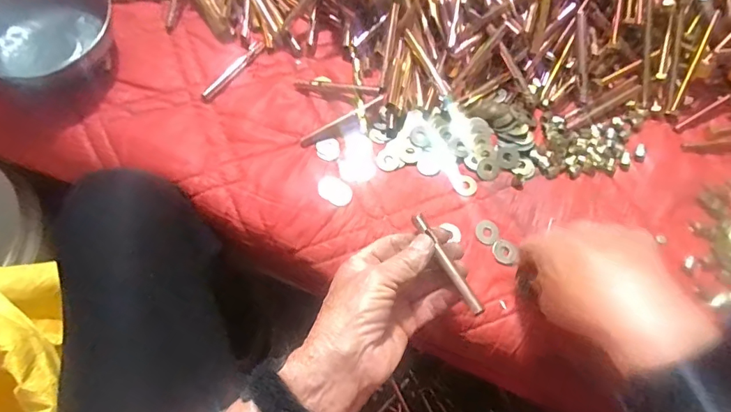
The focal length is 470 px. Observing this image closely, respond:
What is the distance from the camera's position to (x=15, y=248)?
0.619 meters

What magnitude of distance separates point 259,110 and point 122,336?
0.242m

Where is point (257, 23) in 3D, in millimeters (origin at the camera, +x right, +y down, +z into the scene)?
(-117, -199, 516)

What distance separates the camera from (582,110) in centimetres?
47.6

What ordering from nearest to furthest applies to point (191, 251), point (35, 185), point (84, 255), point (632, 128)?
point (84, 255) < point (191, 251) < point (632, 128) < point (35, 185)

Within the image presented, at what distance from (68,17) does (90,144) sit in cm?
16.5

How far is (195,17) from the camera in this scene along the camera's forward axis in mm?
526

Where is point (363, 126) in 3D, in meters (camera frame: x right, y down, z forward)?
(-0.002, -0.078, 0.468)

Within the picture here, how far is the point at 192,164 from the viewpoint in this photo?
0.446 metres

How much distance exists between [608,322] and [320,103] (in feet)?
1.092

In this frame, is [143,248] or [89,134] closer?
[143,248]

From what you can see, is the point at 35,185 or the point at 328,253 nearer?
the point at 328,253

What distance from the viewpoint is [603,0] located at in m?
0.483

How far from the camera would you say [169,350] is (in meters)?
0.419

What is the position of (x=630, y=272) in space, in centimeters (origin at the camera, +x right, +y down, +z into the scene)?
(15.4, 3.9, 27.5)

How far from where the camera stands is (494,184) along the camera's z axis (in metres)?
0.450

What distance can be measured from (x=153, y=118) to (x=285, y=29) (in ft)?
0.546

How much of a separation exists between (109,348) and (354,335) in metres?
0.225

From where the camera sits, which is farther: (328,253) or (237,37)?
(237,37)

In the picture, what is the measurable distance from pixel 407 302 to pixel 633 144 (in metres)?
0.284

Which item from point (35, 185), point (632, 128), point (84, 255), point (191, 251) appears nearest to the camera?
point (84, 255)

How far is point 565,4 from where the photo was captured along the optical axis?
1.581ft

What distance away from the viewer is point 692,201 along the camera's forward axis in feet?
1.474
